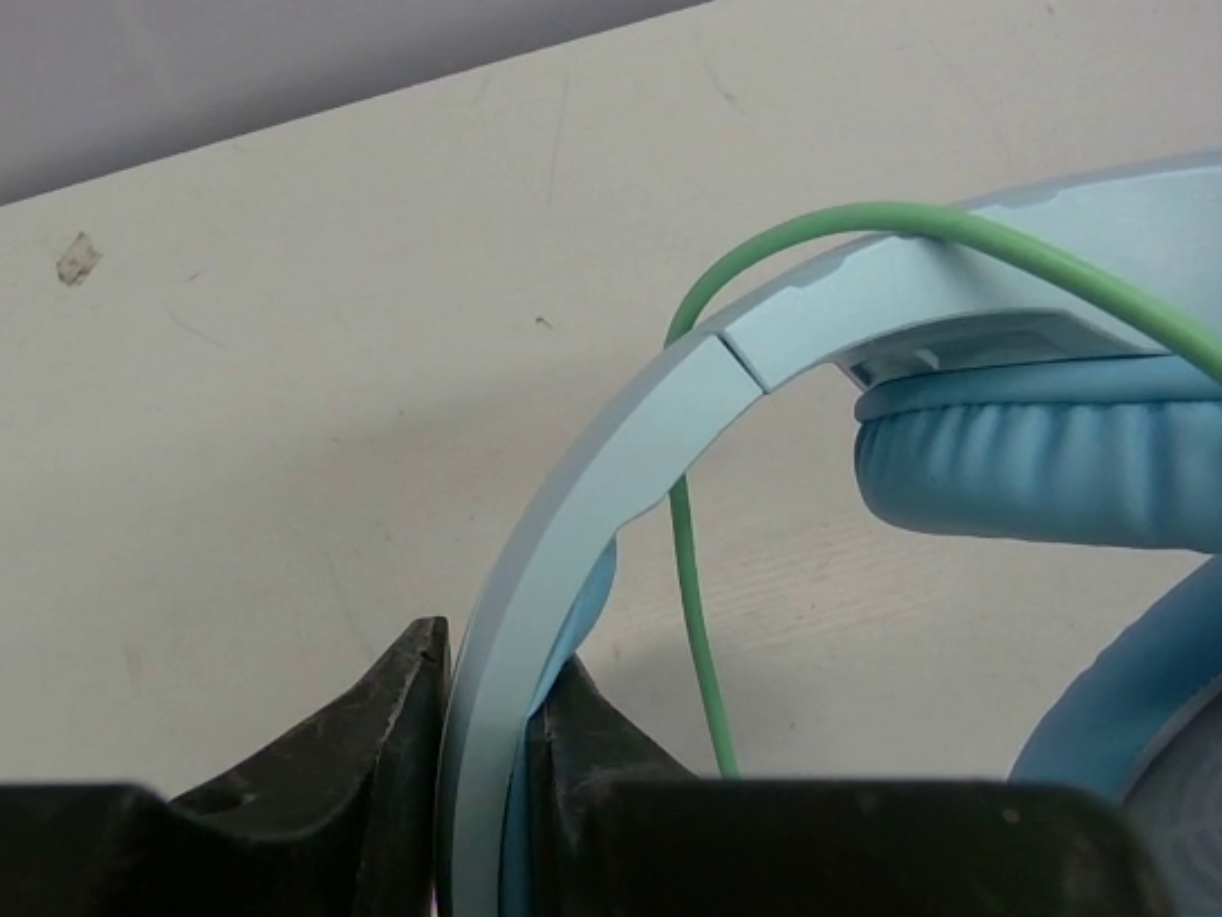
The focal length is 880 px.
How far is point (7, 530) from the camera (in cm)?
45.9
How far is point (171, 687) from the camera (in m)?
0.435
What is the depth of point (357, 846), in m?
0.069
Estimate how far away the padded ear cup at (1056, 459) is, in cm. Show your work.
Physical size ~ 2.3 cm
Edge pixels: (1056, 364), (1056, 541)
Size in pixels = 541 - 364 = 177 px
Depth = focal length * physical size / size in pixels = 880 * 2.3 / 177 = 11.4 cm
